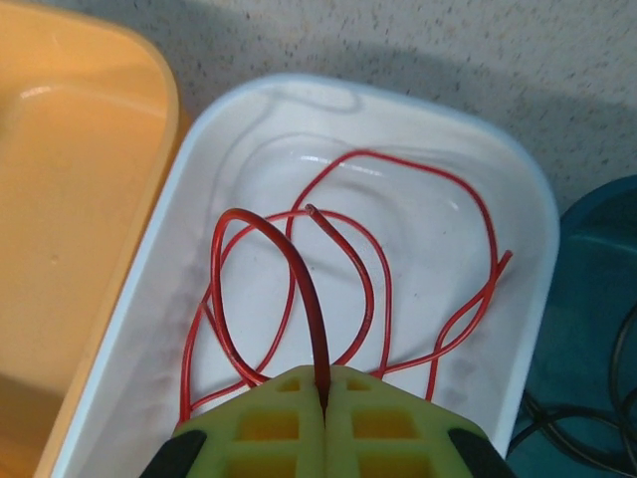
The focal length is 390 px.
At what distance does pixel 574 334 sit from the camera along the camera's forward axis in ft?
0.675

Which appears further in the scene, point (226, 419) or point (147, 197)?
point (147, 197)

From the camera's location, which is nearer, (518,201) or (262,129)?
(518,201)

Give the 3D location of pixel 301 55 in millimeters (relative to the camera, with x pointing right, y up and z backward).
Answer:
(-12, 120, -247)

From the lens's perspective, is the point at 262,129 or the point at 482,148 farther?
the point at 262,129

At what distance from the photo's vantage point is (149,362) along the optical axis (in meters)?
0.192

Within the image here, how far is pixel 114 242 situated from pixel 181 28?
5.81 inches

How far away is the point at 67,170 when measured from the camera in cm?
24.2

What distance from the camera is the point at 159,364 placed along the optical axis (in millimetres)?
201

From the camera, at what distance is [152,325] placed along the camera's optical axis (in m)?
0.185

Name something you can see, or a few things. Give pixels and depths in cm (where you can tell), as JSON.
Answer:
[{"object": "white tray", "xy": [523, 179], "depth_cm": 15.9}, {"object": "red cable", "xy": [300, 270]}]

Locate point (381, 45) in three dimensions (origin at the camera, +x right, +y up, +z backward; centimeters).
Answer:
(3.9, 12.5, -24.5)

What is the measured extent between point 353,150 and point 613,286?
0.158m

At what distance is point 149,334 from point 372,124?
0.146m

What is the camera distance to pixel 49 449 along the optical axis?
0.513ft

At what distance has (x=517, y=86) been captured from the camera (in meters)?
0.234

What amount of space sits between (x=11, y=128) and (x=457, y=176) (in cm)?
27.1

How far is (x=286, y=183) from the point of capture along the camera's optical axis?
0.227 m
